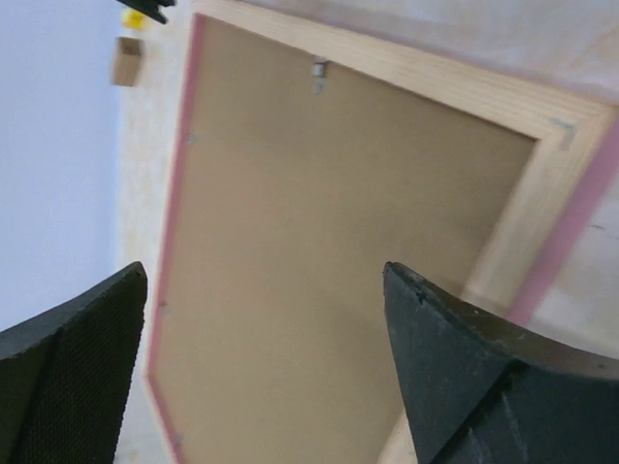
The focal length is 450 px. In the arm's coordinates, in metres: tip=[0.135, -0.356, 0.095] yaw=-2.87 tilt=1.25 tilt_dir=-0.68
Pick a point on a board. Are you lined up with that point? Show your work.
Board: at (316, 228)
Where the gripper would land if it went straight down: (428, 264)
Error right in the picture ≈ -0.079 m
Error up in the picture ≈ 0.015 m
Picture right, in the arm's axes = (cos(yaw), sin(yaw)) = (cos(-2.87), sin(-2.87)) = (-0.963, -0.268)
Picture up, in the arm's axes = (-sin(yaw), cos(yaw)) = (0.268, -0.963)
Move = error right × picture right + error up × picture up = -0.079 × (-0.963, -0.268) + 0.015 × (0.268, -0.963) = (0.080, 0.007) m
Target = tip + move = (0.135, -0.356) + (0.080, 0.007) = (0.215, -0.349) m
Distance to move = √(0.080² + 0.007²) = 0.080 m
Lined up (within 0.02 m)? 0.080 ≥ 0.02, so no
